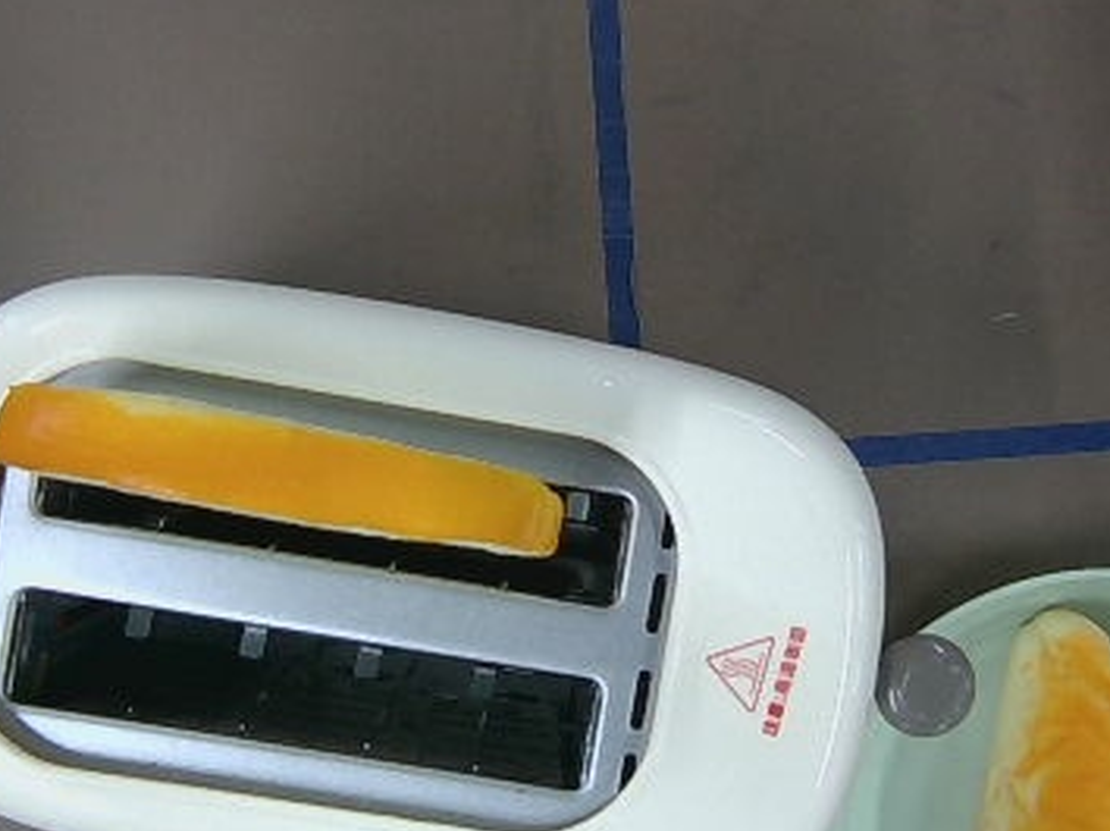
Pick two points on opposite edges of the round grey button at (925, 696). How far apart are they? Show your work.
True span ≈ 2.4 cm
Edge pixels: (925, 635), (925, 735)
Apparent span = 735 − 635 = 100 px
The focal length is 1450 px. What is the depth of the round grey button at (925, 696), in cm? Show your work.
Depth = focal length × true span ÷ apparent span = 1450 × 2.4 ÷ 100 = 34.8 cm
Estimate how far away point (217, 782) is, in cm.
32.2
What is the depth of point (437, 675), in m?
0.373
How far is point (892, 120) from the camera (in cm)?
48.0
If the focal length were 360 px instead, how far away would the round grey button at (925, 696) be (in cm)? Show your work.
Depth = focal length × true span ÷ apparent span = 360 × 2.4 ÷ 100 = 8.6 cm
